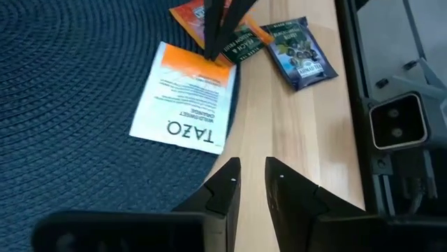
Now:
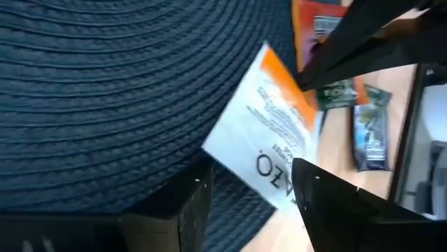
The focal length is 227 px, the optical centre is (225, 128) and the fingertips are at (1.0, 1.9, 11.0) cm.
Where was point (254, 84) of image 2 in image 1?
[156, 80]
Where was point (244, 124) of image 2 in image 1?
[154, 108]
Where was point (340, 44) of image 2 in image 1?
[211, 14]
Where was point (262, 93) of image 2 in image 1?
[165, 82]
